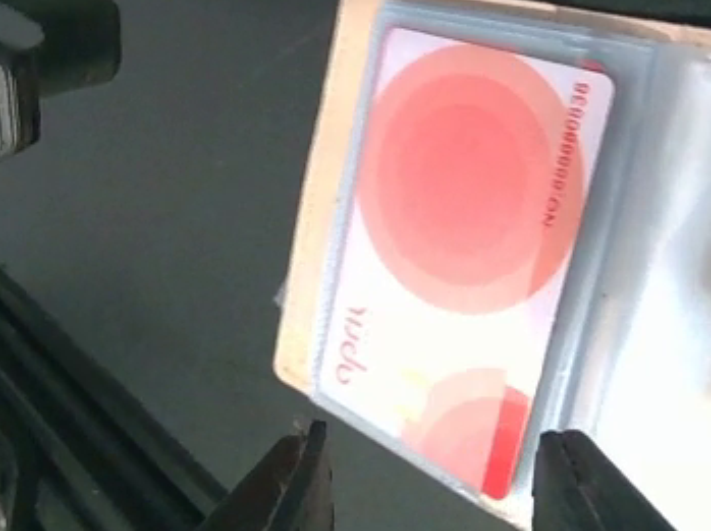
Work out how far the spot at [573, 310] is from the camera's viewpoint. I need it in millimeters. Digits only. 146
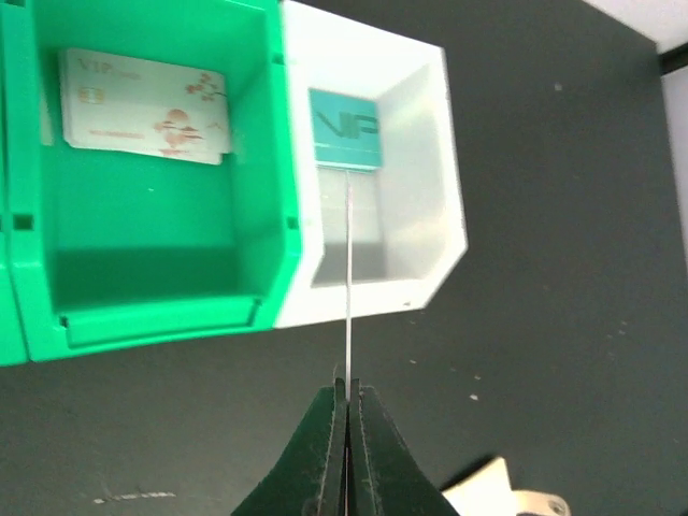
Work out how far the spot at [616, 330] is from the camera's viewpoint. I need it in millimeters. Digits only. 520
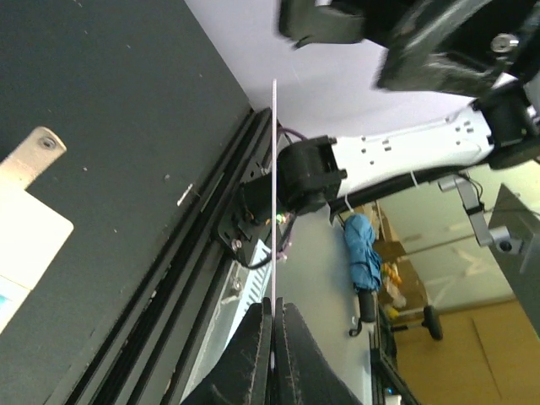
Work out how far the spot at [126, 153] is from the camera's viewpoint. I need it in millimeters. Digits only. 339
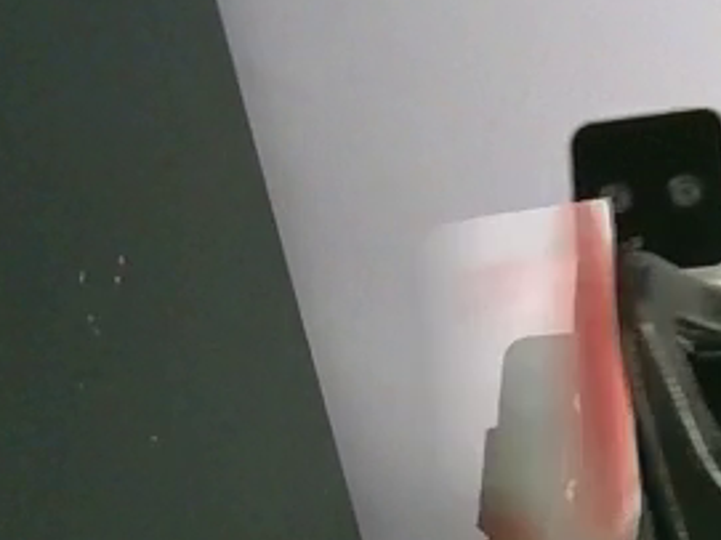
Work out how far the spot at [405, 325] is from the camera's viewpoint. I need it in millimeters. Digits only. 811
